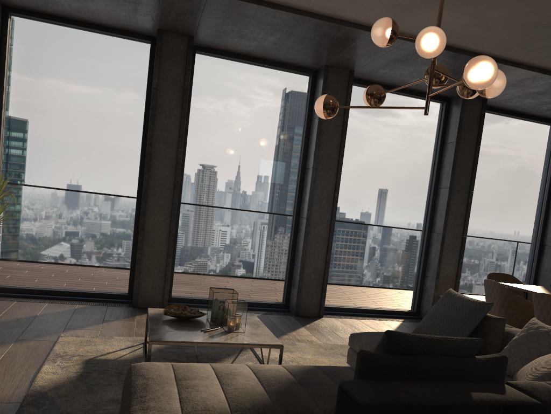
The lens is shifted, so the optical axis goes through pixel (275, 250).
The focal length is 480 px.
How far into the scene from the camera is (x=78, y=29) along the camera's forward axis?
5.09 metres

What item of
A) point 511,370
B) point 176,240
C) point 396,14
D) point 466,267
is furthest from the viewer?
point 466,267

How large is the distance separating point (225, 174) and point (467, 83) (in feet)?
11.1

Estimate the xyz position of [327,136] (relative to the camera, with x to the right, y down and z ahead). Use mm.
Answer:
(630, -1373, 5705)

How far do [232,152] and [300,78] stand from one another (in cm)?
125

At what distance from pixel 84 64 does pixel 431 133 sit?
4.37 metres

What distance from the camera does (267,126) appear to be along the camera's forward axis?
576 centimetres

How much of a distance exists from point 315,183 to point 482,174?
103 inches

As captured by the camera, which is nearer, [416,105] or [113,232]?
[113,232]

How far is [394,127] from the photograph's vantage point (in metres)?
6.22

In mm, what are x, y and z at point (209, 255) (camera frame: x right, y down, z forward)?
(-804, 62, 5753)

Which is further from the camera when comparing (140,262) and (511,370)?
(140,262)

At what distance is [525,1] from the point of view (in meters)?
3.64

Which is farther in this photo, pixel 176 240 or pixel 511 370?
pixel 176 240

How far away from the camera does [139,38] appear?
523cm

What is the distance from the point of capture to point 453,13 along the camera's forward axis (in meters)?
3.97

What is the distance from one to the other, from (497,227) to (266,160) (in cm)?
354

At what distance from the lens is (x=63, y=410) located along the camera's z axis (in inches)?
105

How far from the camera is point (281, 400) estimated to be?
7.35ft

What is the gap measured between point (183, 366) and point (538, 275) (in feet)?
20.7

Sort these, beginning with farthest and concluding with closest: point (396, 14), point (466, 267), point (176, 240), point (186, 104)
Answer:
point (466, 267) → point (176, 240) → point (186, 104) → point (396, 14)

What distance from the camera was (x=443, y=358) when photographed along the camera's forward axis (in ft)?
7.16

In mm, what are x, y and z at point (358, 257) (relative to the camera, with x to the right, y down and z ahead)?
(1094, 89, 6292)
